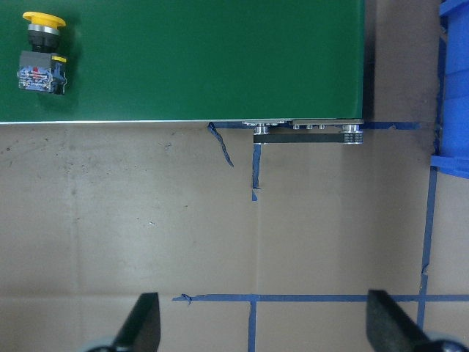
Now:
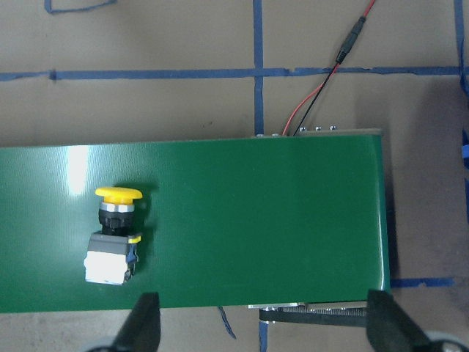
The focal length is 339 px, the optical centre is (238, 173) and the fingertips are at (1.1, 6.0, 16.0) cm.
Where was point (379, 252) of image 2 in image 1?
[355, 82]
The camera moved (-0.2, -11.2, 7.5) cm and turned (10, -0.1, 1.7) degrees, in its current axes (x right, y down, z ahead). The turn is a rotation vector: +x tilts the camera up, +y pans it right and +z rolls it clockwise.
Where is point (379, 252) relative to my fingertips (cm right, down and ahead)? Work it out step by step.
Same point in image 1: (355, 82)
Lens distortion: small
Corrected for the turn = (355, 82) rotated by (-10, 0.1, -1.7) degrees = (350, 140)
Disparity in y = 140 - 252 = -112 px
Pixels from centre = 140 - 173 = -33 px
Depth = (focal length * move down - pixels from centre * move ahead) / disparity = (339 * (-11.2) - (-33) * 7.5) / (-112) = (-3796.8 - (-247.5)) / (-112) = -3549.3 / (-112) = 31.7 cm
Right of the camera = (x - centre x) * depth / focal length = (379 - 238) * 31.7 / 339 = 13.2 cm
Down from the camera = (y - centre y) * depth / focal length = (252 - 173) * 31.7 / 339 = 7.4 cm
Offset = (right, down, depth) - fingertips = (13.2, 7.4, 31.7) - (1.1, 6.0, 16.0) = (12.1, 1.4, 15.7) cm
Between the fingers? no
